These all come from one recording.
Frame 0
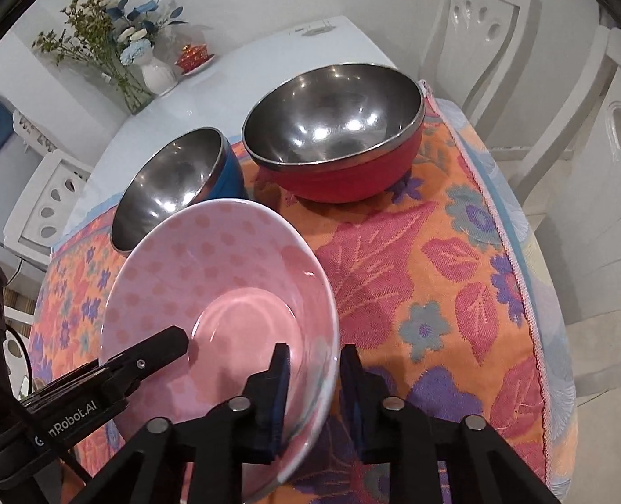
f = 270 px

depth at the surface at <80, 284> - 28.3cm
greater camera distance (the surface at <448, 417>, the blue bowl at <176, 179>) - the blue bowl at <176, 179>
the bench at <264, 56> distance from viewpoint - 48.6cm
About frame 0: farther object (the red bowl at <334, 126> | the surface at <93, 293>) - the surface at <93, 293>
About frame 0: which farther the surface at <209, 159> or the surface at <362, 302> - the surface at <209, 159>
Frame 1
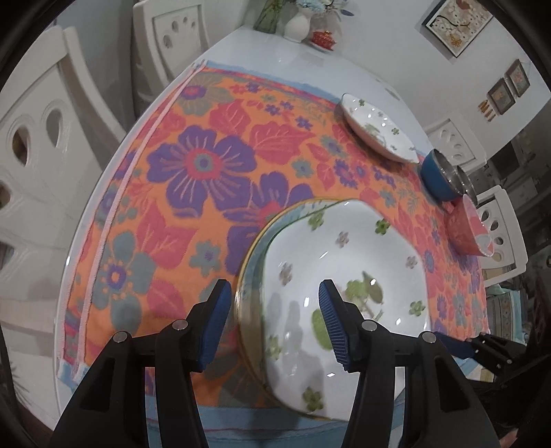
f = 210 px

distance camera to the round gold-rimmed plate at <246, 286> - 13.1cm
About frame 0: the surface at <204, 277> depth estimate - 16.5cm
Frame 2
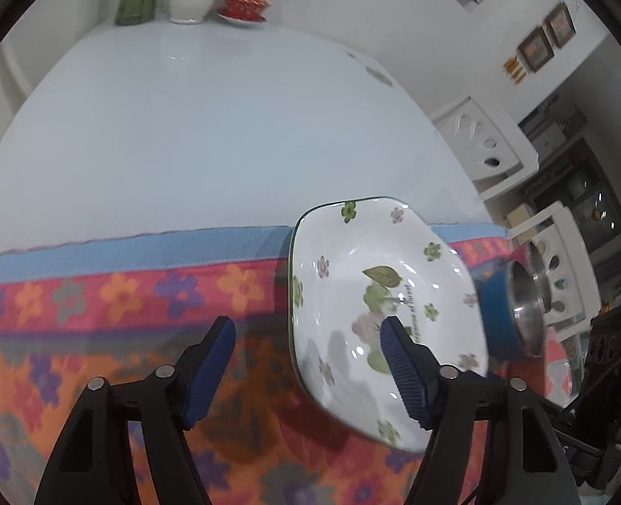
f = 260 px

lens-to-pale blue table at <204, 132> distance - 20.5cm
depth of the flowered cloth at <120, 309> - 11.4cm
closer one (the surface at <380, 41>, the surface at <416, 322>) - the surface at <416, 322>
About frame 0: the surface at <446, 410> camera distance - 10.3cm
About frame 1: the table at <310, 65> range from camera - 46.1cm
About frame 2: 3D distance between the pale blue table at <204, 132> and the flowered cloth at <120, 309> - 16.8cm
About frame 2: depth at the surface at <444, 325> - 20.5cm
